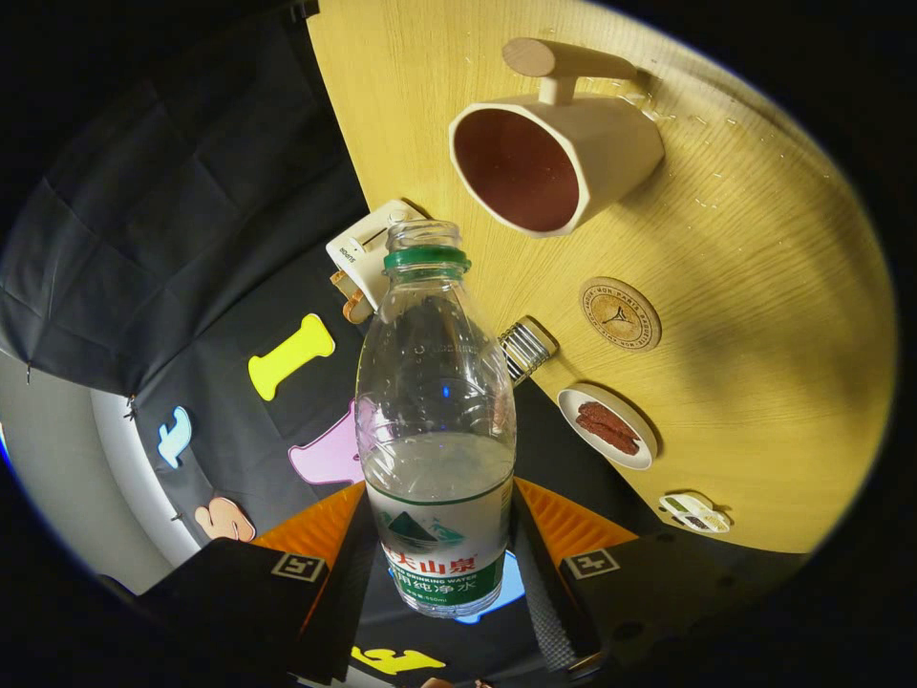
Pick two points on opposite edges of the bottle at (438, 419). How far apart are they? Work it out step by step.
Actual size ≈ 5.7 cm
Opposite edges: (355, 419), (515, 419)
Size in pixels = 515 − 355 = 160 px
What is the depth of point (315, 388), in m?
0.767
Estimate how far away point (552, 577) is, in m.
0.064
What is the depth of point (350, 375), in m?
0.763
